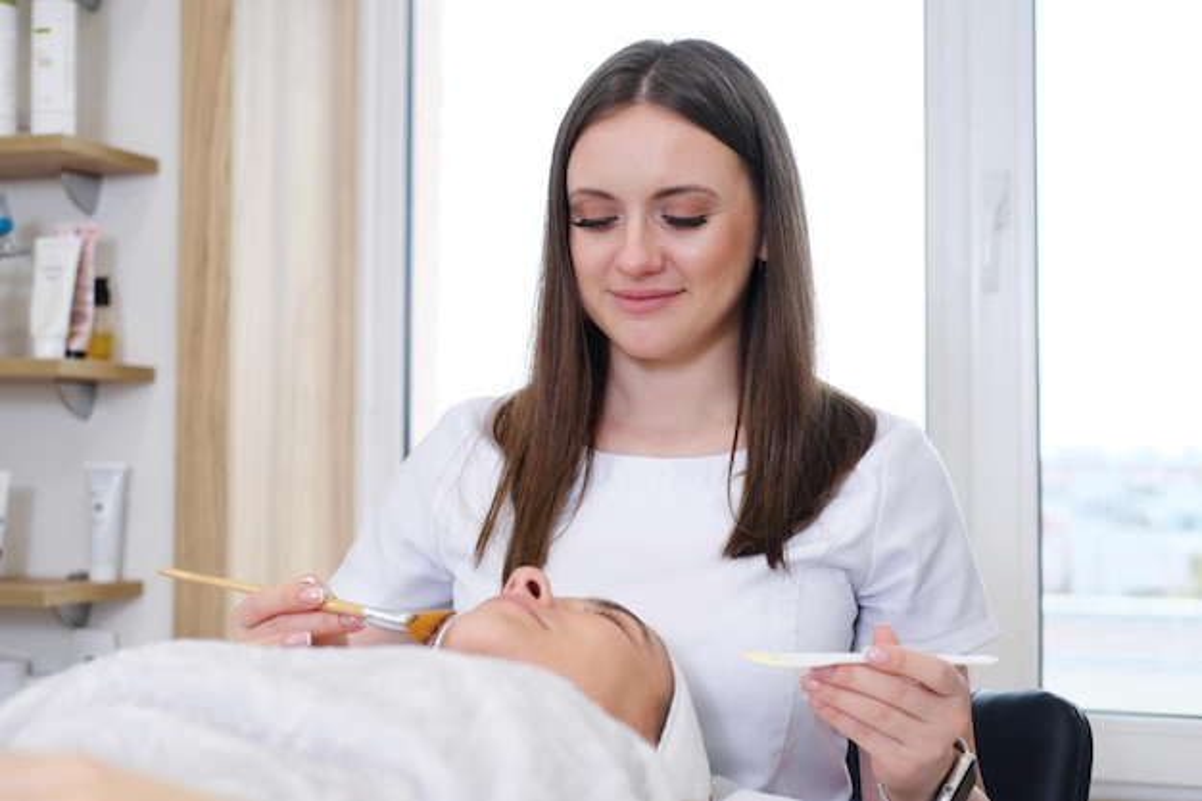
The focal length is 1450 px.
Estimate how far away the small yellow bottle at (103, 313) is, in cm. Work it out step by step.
Opposite edges: (107, 276), (99, 359)
Real size ≈ 12.8 cm
Apparent size = √((107 - 99)² + (359 - 276)²) = 83 px
Distance = focal length · real size / apparent size = 1450 · 12.8 / 83 = 223.6 cm
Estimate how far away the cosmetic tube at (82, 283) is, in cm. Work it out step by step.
Opposite edges: (77, 224), (77, 357)
Real size ≈ 20.0 cm
Apparent size = 357 - 224 = 133 px
Distance = focal length · real size / apparent size = 1450 · 20.0 / 133 = 218.0 cm
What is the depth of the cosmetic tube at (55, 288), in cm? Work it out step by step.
Opposite edges: (58, 235), (49, 359)
Real size ≈ 18.4 cm
Apparent size = √((58 - 49)² + (359 - 235)²) = 124 px
Distance = focal length · real size / apparent size = 1450 · 18.4 / 124 = 215.2 cm
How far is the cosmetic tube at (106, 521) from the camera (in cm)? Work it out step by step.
Opposite edges: (106, 461), (106, 582)
Real size ≈ 18.4 cm
Apparent size = 582 - 461 = 121 px
Distance = focal length · real size / apparent size = 1450 · 18.4 / 121 = 220.5 cm
